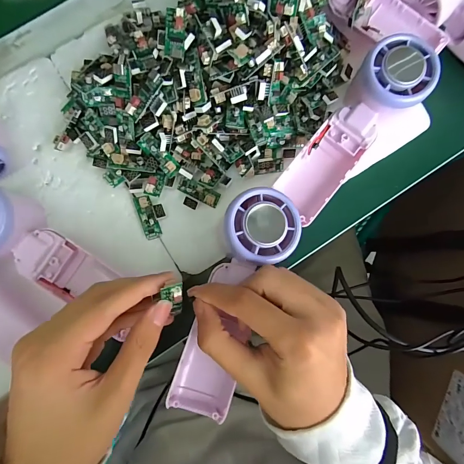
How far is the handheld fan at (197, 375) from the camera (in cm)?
22.2
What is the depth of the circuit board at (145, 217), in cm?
27.0
